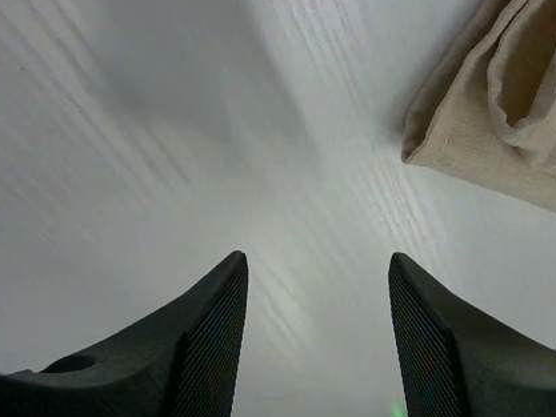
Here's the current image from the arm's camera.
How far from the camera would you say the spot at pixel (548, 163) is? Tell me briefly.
Approximately 18.9 centimeters.

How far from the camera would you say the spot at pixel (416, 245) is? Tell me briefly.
22.0 centimeters.

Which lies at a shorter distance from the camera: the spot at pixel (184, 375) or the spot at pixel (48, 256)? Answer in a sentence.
The closer one is the spot at pixel (184, 375).

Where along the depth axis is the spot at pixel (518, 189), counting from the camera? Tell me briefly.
19.9 centimeters or so.

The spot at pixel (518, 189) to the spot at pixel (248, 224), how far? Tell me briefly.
Close to 10.6 centimeters.

